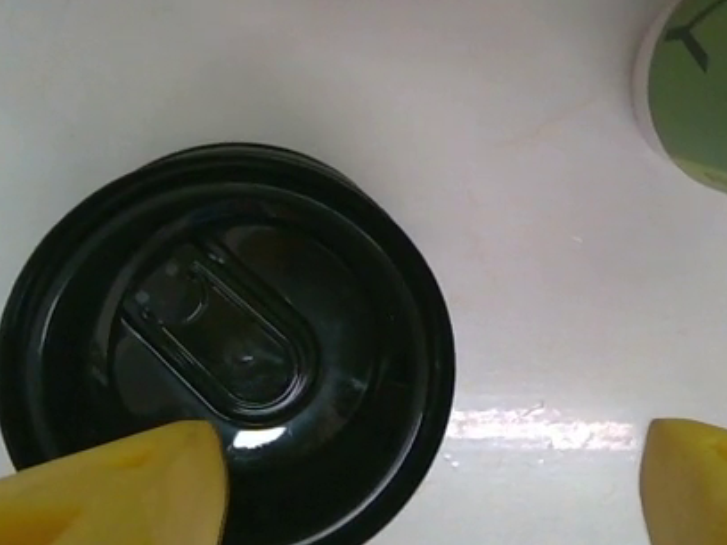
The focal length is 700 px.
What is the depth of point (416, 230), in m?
0.204
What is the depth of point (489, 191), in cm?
20.8
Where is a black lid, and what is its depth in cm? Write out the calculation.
Pixel: (227, 285)
Endpoints: (46, 239), (424, 470)
Apparent span = √((424 - 46)² + (470 - 239)²) = 443 px
Real span ≈ 9.1 cm
Distance = focal length · real span / apparent span = 700 · 9.1 / 443 = 14.4 cm
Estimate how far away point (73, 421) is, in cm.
14.1
